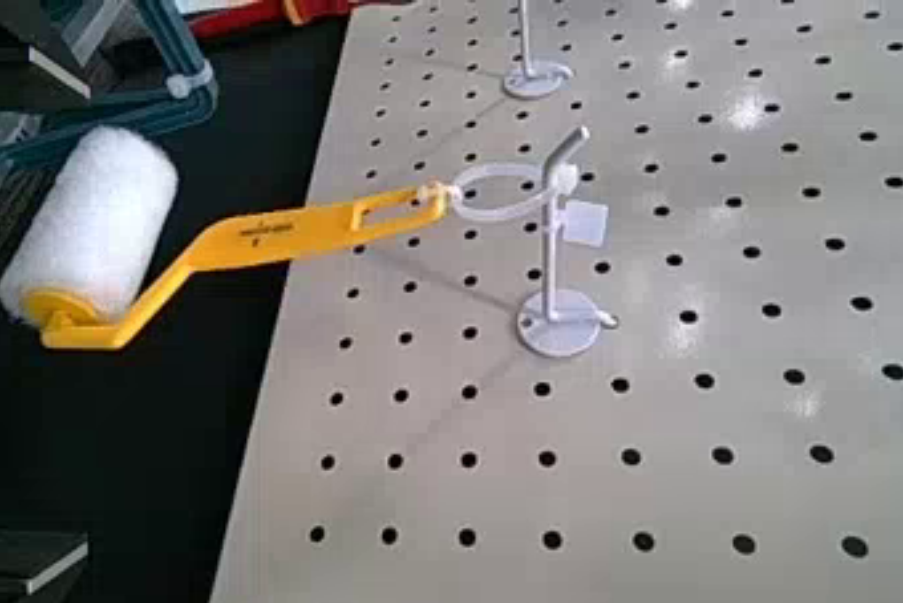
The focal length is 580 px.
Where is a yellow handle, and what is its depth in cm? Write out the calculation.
Pixel: (280, 235)
Opposite edges: (43, 330), (440, 185)
Apparent span = √((440 − 43)² + (330 − 185)²) = 423 px
Real span ≈ 14.2 cm
Depth = focal length × real span / apparent span = 580 × 14.2 / 423 = 19.5 cm
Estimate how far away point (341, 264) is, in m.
0.30
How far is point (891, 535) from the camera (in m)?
0.17
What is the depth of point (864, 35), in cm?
28.2
